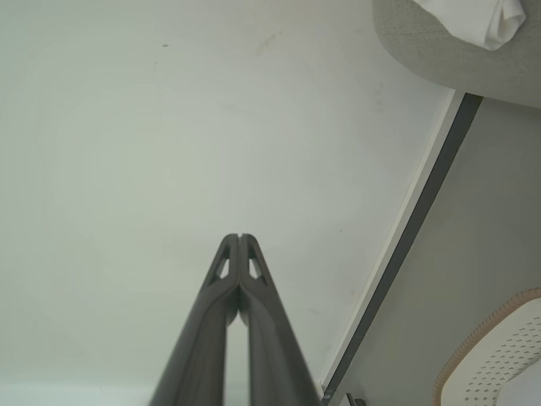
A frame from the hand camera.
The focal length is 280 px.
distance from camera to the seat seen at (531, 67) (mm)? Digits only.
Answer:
199
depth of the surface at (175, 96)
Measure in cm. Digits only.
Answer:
48.0
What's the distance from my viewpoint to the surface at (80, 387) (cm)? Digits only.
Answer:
78.2
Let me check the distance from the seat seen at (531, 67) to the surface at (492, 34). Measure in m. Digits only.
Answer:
0.038
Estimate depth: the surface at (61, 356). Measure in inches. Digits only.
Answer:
28.0
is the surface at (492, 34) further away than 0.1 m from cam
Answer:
Yes.
